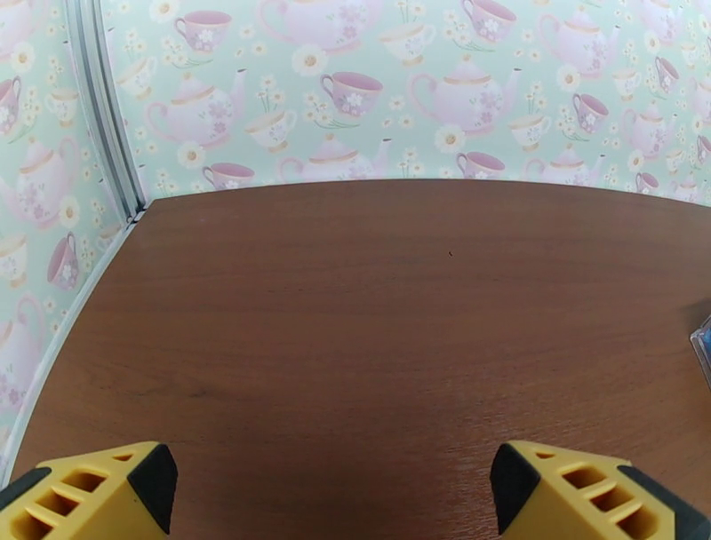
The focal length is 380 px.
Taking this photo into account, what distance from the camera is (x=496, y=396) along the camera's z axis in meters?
0.20

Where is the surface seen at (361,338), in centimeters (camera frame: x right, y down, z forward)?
(1.4, 3.7, 23.8)

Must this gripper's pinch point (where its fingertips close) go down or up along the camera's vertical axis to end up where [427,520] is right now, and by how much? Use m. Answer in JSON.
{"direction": "down", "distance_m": 0.068}

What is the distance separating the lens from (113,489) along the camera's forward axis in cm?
6.0

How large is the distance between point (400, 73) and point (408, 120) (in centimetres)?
5.5

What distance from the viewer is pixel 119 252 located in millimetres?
324

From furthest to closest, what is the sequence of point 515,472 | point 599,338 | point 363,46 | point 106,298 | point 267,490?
point 363,46
point 106,298
point 599,338
point 267,490
point 515,472

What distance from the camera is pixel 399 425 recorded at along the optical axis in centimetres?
19.1

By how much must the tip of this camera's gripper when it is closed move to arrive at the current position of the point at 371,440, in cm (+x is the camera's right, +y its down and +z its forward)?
(1.5, 3.7, 9.5)

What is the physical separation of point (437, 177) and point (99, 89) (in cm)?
40.8

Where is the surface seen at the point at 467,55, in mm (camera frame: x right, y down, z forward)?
(137, -239, 325)

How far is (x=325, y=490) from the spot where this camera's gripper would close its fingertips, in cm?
9.5

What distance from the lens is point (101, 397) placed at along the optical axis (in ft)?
0.68

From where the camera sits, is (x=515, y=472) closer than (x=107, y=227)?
Yes

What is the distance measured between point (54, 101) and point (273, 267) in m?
0.29

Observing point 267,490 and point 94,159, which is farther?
point 94,159

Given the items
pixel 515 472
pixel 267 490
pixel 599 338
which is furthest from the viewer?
pixel 599 338

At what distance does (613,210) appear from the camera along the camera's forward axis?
13.83 inches

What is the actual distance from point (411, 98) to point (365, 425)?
0.33m

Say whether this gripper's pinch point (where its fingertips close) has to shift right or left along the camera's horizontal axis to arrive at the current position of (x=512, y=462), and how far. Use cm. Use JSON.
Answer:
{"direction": "right", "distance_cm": 4.2}

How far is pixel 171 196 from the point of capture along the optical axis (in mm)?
415

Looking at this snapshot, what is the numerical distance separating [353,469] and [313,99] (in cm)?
34.0

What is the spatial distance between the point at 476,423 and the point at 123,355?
23.8cm

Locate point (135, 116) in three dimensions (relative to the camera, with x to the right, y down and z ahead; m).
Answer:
(-0.230, -0.185, 0.345)

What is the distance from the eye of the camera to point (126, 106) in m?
0.34

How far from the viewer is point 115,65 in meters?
0.31

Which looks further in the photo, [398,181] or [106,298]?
[398,181]
